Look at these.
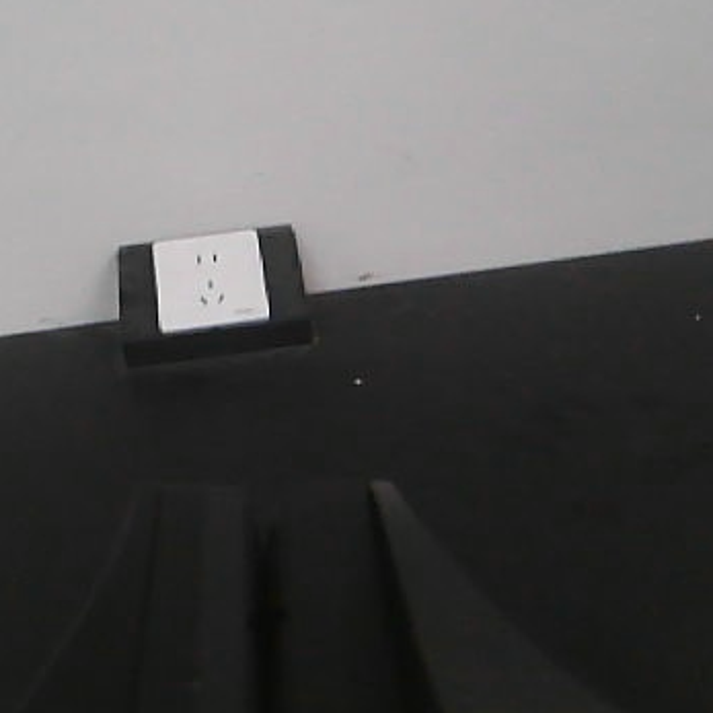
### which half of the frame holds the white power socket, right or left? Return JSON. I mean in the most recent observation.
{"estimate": "left"}

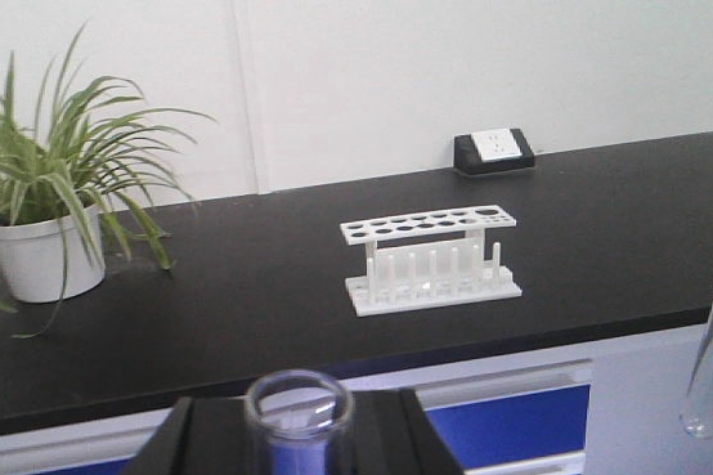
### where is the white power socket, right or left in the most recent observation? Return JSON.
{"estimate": "right"}

